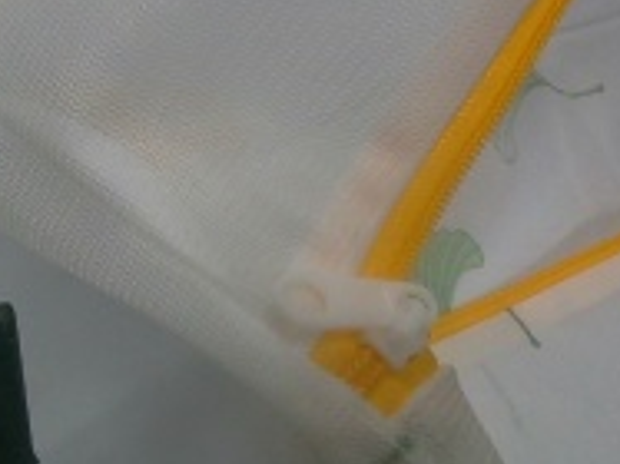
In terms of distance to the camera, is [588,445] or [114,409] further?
[588,445]

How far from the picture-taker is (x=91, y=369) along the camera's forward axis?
15.2 centimetres

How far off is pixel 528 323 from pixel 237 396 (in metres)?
0.087

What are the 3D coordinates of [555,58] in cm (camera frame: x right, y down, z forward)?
(8.0, -5.6, 24.3)

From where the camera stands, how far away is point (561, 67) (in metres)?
0.242

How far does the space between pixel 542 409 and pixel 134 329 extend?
11.0cm

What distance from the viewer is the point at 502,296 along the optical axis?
0.201m

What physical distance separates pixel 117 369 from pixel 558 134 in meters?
0.154

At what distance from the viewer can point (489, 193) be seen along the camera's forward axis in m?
0.212

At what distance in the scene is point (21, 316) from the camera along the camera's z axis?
15.1 centimetres

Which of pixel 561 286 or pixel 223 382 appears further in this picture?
pixel 561 286

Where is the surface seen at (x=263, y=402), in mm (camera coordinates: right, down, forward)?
(-11, 40, 164)

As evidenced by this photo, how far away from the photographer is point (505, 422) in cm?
18.6

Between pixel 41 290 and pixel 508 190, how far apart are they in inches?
5.28

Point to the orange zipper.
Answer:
(485, 111)

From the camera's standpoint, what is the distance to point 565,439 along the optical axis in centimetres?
19.2

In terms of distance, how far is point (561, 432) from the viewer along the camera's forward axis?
19.2 cm
